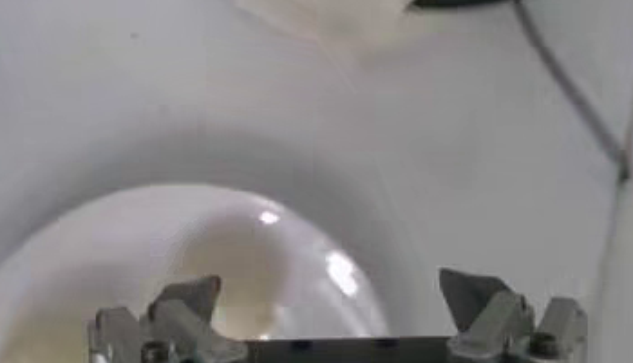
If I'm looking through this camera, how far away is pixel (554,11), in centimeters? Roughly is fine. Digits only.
53
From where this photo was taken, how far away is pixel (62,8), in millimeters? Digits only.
428
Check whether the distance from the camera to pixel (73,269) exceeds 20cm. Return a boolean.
true
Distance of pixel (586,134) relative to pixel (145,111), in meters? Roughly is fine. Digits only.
0.38
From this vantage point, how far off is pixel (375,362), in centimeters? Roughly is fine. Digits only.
16
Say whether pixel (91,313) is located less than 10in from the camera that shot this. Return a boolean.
false
